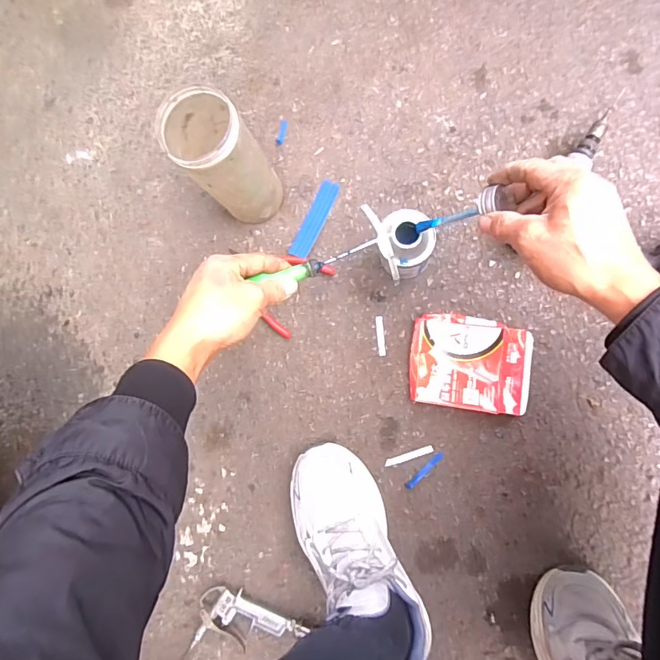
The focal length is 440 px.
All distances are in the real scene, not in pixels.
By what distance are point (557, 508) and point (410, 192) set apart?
45.4 centimetres

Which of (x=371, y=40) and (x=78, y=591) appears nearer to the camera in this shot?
(x=78, y=591)

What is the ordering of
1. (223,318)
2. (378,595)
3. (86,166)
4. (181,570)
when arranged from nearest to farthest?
(223,318), (378,595), (181,570), (86,166)

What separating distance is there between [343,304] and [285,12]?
436mm

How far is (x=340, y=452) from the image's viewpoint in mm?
565

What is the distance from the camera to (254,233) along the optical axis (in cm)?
63.8

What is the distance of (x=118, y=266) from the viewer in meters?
0.66

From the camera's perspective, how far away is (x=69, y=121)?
0.68 m

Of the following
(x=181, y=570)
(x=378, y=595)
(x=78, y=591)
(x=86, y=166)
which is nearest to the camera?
(x=78, y=591)

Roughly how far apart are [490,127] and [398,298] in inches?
10.31

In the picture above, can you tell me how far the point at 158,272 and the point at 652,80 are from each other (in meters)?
0.72

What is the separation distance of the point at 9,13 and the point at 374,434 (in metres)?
0.87

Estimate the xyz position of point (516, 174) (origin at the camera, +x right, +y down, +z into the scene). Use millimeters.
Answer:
(159, -132, 373)

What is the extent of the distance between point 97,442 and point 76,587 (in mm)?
75

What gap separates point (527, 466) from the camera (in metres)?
0.56

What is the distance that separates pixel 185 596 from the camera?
24.17 inches

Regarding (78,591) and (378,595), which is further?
(378,595)

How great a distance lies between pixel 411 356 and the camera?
582 mm

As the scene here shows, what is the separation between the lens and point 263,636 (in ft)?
1.96

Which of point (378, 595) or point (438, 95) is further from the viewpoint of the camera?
point (438, 95)

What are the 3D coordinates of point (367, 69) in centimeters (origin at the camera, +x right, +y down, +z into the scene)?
(5.4, -36.9, 62.3)

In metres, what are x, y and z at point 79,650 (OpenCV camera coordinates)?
(-0.106, 0.136, 0.190)

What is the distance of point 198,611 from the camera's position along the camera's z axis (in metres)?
0.61
